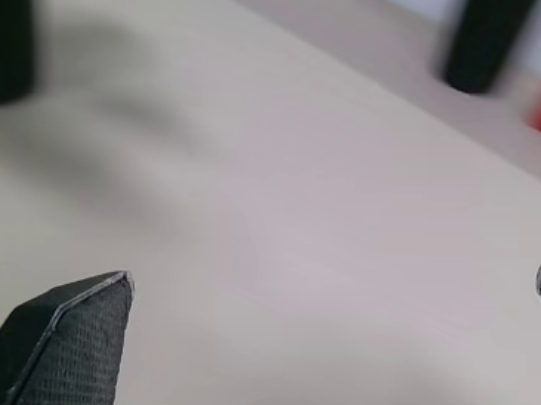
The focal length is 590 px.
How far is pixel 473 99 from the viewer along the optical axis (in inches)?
20.23

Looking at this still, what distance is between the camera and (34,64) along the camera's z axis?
0.37 metres

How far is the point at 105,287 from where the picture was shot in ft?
0.30

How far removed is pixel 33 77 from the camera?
0.37m

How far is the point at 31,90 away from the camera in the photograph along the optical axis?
1.215ft
